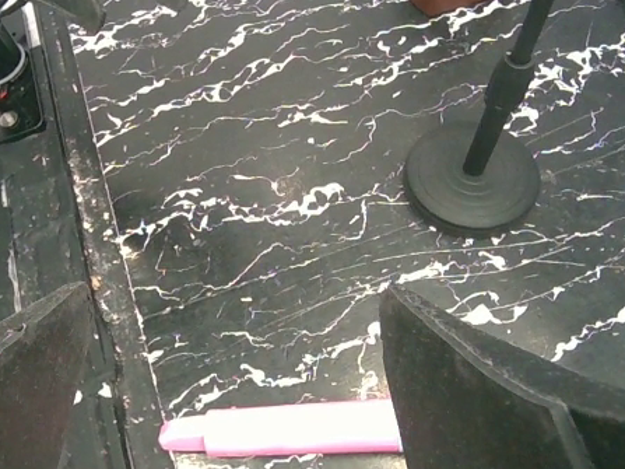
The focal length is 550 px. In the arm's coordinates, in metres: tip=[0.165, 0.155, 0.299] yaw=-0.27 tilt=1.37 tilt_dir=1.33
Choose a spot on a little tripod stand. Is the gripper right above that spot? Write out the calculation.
Little tripod stand: at (476, 189)
Where the gripper would land: (288, 435)
Error right in the image ≈ 0.160 m
Error up in the image ≈ 0.186 m
Image right, in the arm's axes = (cos(yaw), sin(yaw)) = (cos(-0.27), sin(-0.27)) = (0.964, -0.267)
Image up, in the arm's axes = (-sin(yaw), cos(yaw)) = (0.267, 0.964)
Move = error right × image right + error up × image up = 0.160 × (0.964, -0.267) + 0.186 × (0.267, 0.964) = (0.204, 0.137) m
New position = tip + move = (0.165, 0.155) + (0.204, 0.137) = (0.369, 0.292) m
Length of the move = √(0.204² + 0.137²) = 0.246 m
Lined up (within 0.02 m)? 0.246 ≥ 0.02, so no
